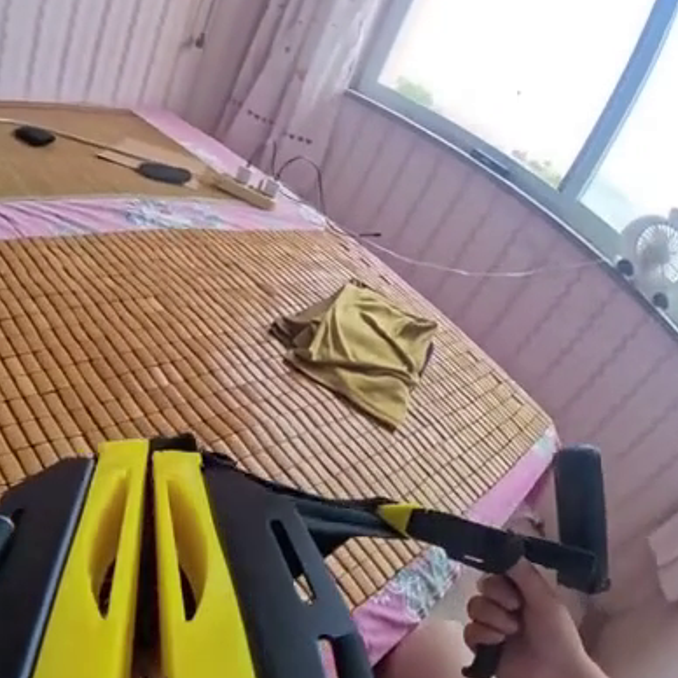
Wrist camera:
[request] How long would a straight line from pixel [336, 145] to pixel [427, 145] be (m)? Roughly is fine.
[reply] Straight line: 0.41 m.
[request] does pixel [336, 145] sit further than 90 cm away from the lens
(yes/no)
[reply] yes
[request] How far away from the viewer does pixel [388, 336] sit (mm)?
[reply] 941 mm.
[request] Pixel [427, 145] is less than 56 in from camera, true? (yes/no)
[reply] no
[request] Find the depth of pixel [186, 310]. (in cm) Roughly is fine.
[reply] Depth: 83 cm.
